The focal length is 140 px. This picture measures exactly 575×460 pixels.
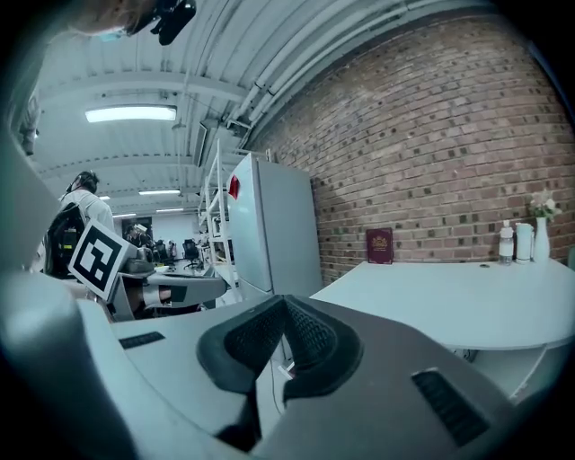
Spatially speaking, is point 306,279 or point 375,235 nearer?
point 375,235

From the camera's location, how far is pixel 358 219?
88.6 cm

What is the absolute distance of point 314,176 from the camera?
1139 mm

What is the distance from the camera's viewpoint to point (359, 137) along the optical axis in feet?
2.585

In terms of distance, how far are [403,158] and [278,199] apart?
829 mm

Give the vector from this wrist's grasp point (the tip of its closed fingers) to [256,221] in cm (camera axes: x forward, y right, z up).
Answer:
(65.6, -16.9, 8.9)

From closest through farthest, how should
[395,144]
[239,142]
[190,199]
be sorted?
1. [395,144]
2. [239,142]
3. [190,199]

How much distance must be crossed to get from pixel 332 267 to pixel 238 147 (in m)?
2.268

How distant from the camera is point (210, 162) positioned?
2.372 meters

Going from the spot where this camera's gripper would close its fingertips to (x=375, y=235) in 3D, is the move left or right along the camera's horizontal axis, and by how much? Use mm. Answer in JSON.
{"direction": "right", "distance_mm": 561}

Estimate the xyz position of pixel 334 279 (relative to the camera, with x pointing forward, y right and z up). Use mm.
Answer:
(1076, 404, -444)

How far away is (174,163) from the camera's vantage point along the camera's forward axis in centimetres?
221.6

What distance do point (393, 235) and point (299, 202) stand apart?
0.680 meters

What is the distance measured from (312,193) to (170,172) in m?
3.717

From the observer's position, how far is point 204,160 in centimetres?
229.5

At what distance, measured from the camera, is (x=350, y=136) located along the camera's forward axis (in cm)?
83.4

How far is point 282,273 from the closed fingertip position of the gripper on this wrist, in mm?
781

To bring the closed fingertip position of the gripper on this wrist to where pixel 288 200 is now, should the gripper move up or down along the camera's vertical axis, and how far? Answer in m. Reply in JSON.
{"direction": "up", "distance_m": 0.241}

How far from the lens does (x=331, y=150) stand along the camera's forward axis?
0.983 metres

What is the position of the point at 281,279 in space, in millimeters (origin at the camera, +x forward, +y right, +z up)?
(841, -36, -337)

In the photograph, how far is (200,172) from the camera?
314.9 centimetres

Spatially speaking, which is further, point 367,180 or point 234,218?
point 234,218

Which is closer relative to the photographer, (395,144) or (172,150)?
(395,144)

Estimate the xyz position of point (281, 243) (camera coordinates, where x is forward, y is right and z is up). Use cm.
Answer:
(86.4, -3.6, -9.8)

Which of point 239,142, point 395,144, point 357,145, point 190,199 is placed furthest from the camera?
point 190,199

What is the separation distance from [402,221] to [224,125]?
7.823 ft

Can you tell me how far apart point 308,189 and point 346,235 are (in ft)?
1.578
